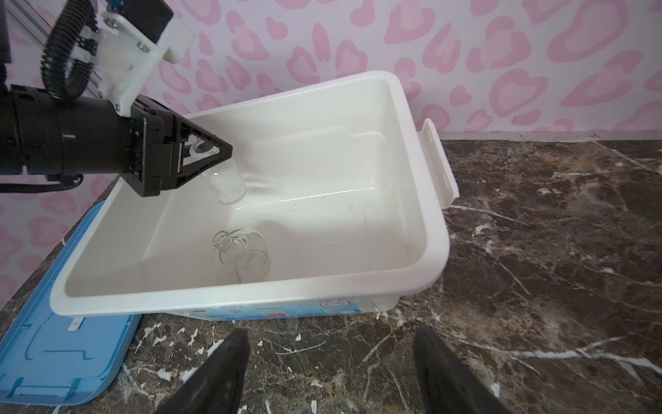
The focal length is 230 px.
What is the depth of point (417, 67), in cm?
37.5
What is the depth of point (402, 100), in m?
0.229
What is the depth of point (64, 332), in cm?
37.3
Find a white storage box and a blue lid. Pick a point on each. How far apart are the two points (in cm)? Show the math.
White storage box: pixel (350, 181), depth: about 38.5 cm
Blue lid: pixel (60, 365), depth: about 34.4 cm
Gap across the image: about 50.8 cm
Depth gap = 38.5 - 34.4 = 4.1 cm
Total distance = sqrt(gap across the image^2 + depth gap^2) = sqrt(50.8^2 + 4.1^2) = 51.0 cm
